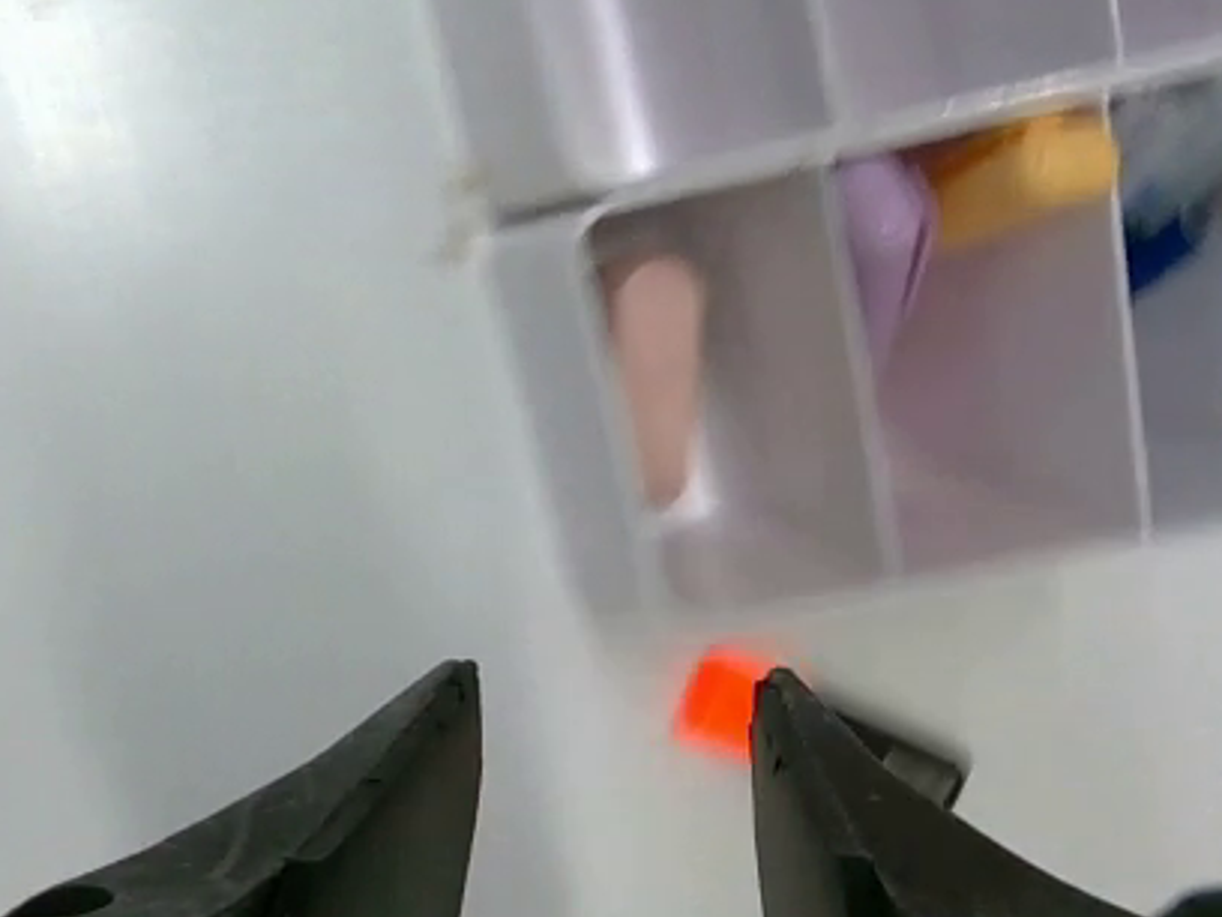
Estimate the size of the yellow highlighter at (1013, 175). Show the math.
True size ~ 3.4 cm
Edge pixels: (938, 203), (1113, 140)
Apparent size = sqrt((1113 - 938)**2 + (203 - 140)**2) = 186 px
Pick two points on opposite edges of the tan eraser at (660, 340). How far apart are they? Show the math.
True size ~ 6.0 cm
Edge pixels: (650, 256), (680, 494)
Apparent size = sqrt((680 - 650)**2 + (494 - 256)**2) = 240 px
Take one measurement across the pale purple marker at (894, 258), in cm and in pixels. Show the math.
True size ~ 1.6 cm
Edge pixels: (855, 266), (931, 251)
Apparent size = sqrt((931 - 855)**2 + (266 - 251)**2) = 77 px
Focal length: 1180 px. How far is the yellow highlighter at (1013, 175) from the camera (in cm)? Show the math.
Distance = focal length * true size / apparent size = 1180 * 3.4 / 186 = 21.6 cm
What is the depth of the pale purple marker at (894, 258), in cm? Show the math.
Distance = focal length * true size / apparent size = 1180 * 1.6 / 77 = 24.5 cm
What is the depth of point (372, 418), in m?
0.292
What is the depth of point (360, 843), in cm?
9.4
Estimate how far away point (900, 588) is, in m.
0.254
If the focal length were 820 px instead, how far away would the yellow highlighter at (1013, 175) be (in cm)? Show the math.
Distance = focal length * true size / apparent size = 820 * 3.4 / 186 = 15.0 cm
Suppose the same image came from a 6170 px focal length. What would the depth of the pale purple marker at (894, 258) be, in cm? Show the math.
Distance = focal length * true size / apparent size = 6170 * 1.6 / 77 = 128.2 cm
